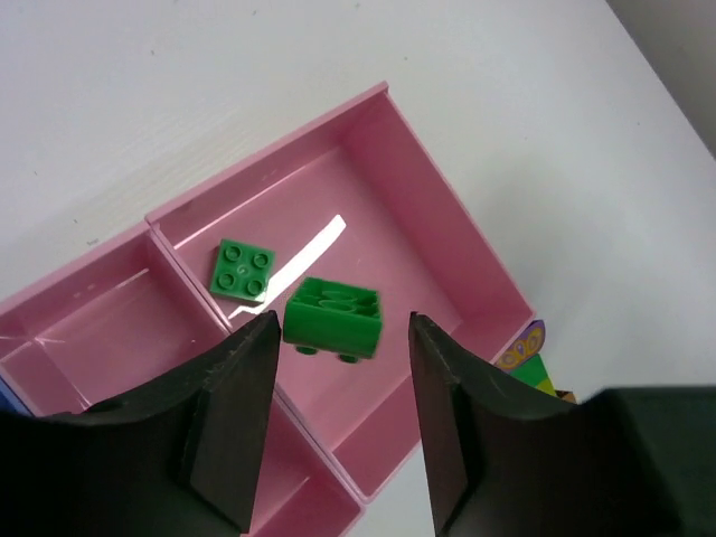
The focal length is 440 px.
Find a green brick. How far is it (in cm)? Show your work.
Position in the image: (333, 317)
Edge pixels: (286, 310), (382, 330)
Size in the image = sqrt((382 - 286)^2 + (330 - 310)^2) = 98 px
Actual size ≈ 3.2 cm
Distance = focal length * actual size / size in the image = 440 * 3.2 / 98 = 14.4 cm
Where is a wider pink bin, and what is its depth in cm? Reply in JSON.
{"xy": [369, 185], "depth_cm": 31.2}
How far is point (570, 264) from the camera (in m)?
0.389
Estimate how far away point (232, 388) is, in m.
0.097
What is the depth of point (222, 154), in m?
0.277
